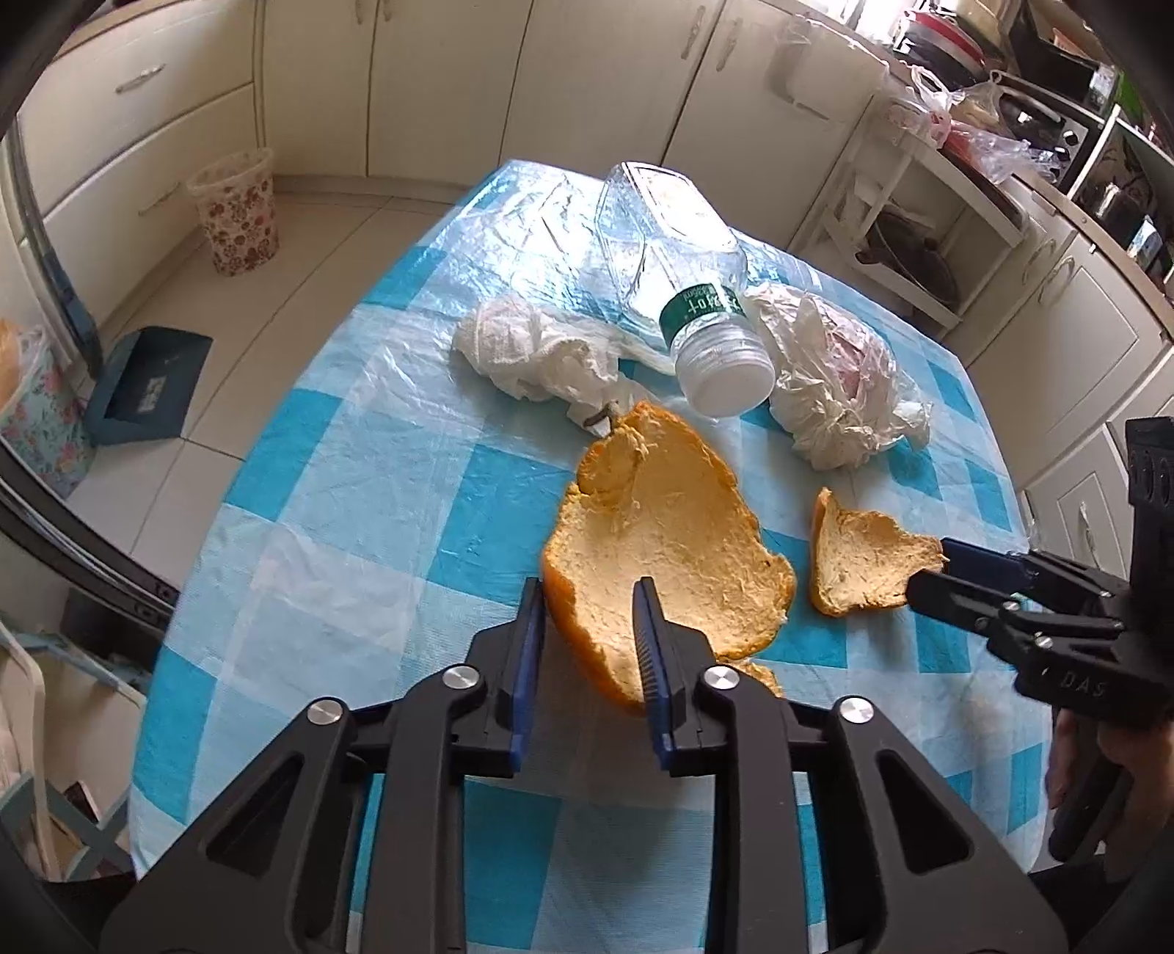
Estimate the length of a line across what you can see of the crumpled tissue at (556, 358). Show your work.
Physical size ~ 8.4 cm
Edges: (465, 317), (642, 397)
Size in the image = sqrt((642 - 465)**2 + (397 - 317)**2) = 194 px
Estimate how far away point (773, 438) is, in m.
0.207
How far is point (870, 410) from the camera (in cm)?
20.9
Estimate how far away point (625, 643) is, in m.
0.106
